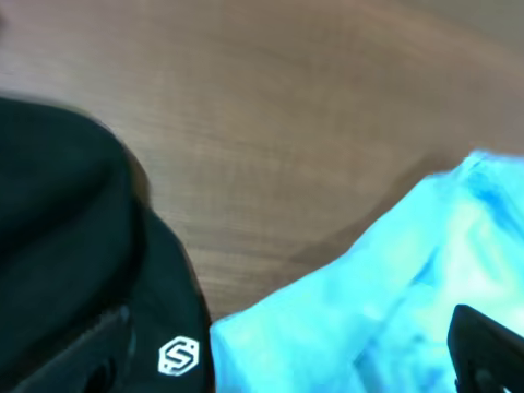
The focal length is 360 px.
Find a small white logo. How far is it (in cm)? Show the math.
Pixel: (178, 360)
Edge pixels: (159, 356), (198, 356)
Size in pixels = 198 - 159 = 39 px
True size: about 1.7 cm
Depth = focal length * true size / size in pixels = 360 * 1.7 / 39 = 15.7 cm
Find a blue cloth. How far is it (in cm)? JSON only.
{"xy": [476, 245], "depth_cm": 24.8}
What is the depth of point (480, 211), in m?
0.256
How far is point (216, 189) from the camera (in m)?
0.215
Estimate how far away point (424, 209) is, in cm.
23.8
